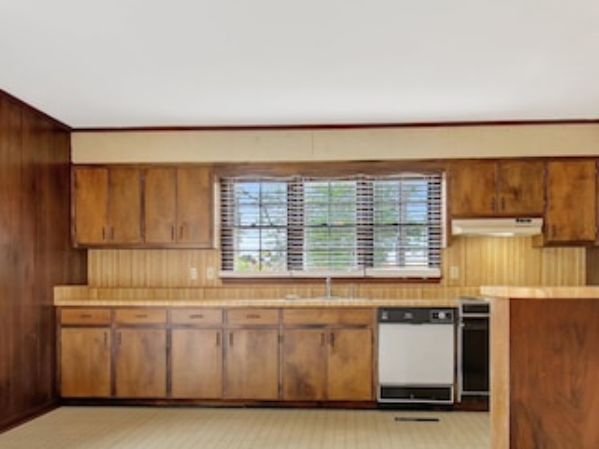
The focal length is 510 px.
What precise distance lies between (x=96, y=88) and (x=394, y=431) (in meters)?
3.28

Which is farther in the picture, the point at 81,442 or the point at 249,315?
the point at 249,315

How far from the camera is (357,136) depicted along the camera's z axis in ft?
15.4

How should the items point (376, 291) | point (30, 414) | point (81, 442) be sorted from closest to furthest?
point (81, 442) < point (30, 414) < point (376, 291)

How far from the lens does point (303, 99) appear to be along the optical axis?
403 cm

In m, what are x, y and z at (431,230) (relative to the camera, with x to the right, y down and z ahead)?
(1.24, 0.07, 4.77)

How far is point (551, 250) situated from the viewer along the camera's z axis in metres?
4.73

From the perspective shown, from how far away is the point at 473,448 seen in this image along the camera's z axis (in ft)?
10.3

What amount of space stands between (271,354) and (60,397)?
1.88m

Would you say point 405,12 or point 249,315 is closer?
point 405,12

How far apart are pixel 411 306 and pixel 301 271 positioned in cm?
113

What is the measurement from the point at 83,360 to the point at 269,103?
106 inches

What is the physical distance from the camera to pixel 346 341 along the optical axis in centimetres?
425

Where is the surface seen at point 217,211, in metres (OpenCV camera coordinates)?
(-0.76, -0.10, 4.87)

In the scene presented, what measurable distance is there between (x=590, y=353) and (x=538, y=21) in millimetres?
1741

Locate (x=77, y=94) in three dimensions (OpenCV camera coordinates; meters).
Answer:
(-1.63, -0.94, 3.99)

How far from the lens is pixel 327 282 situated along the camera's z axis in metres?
4.72

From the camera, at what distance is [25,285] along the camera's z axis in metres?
4.06

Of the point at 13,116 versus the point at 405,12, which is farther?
the point at 13,116

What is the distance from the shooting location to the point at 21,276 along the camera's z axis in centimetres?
402

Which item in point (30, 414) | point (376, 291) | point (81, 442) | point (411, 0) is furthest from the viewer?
point (376, 291)

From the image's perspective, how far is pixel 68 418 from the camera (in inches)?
156

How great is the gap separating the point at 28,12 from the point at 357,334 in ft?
10.2
